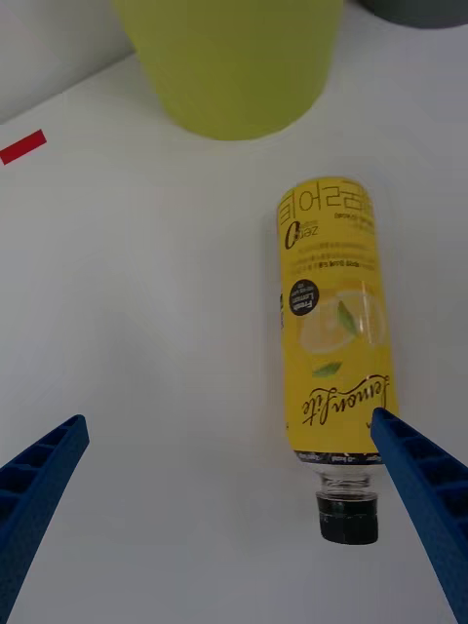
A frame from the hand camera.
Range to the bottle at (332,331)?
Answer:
Approx. 20.7 centimeters.
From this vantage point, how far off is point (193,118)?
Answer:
Approx. 32.1 centimeters.
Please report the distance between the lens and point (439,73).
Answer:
Approx. 32.7 centimeters.
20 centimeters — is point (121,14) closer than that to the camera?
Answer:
No.
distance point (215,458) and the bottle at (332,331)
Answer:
Approx. 11.4 centimeters.
